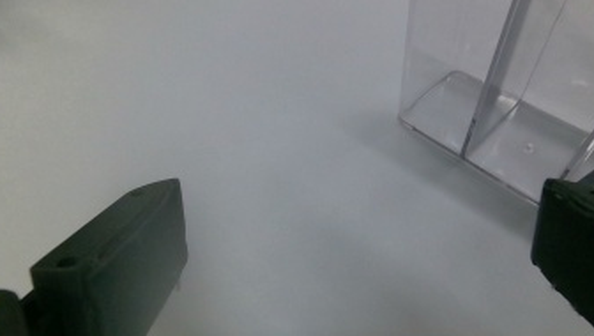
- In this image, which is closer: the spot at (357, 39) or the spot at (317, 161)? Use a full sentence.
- Weighing the spot at (357, 39) against the spot at (317, 161) for camera distance, the nearer is the spot at (317, 161).
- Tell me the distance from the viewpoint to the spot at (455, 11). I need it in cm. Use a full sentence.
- The depth of the spot at (455, 11) is 13.9cm.
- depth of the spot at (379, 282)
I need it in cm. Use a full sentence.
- The spot at (379, 282) has a depth from the camera of 15.3cm.
